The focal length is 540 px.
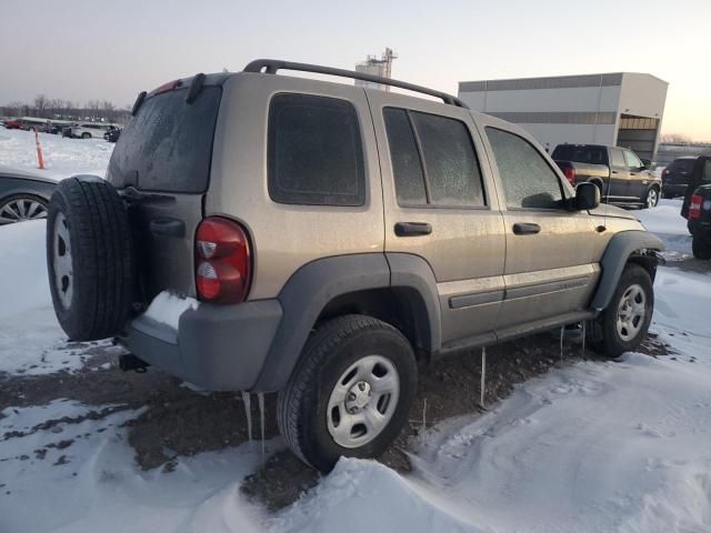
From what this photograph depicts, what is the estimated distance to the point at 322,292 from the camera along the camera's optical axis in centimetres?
246

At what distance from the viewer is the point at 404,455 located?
116 inches

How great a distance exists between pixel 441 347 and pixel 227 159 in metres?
1.64

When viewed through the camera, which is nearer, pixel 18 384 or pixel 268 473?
pixel 268 473

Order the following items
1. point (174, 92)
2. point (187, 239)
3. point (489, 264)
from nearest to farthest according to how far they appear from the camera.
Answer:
point (187, 239) → point (174, 92) → point (489, 264)

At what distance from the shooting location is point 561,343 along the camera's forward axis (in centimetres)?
463

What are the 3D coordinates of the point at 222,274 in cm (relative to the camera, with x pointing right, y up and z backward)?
(-55, -3, -222)

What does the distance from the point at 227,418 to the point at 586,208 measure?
283 centimetres

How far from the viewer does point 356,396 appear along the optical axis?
2.71 metres

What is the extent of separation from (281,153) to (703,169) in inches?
425

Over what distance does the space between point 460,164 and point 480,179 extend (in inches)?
7.0

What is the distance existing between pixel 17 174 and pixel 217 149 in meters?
6.22

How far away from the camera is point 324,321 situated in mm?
2719

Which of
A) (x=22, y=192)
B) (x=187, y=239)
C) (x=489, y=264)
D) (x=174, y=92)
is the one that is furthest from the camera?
(x=22, y=192)

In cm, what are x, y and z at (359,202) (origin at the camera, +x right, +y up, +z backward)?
(2, 32, -265)

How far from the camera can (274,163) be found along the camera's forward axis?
2404 mm

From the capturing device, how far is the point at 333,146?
263 cm

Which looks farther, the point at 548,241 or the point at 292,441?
the point at 548,241

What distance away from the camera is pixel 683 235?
37.1 ft

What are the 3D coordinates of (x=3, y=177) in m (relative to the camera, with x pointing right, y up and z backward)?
(-4.58, 1.17, -6.98)

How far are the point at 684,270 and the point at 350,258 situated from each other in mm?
7582

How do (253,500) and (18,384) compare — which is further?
(18,384)

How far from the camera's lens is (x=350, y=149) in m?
2.68
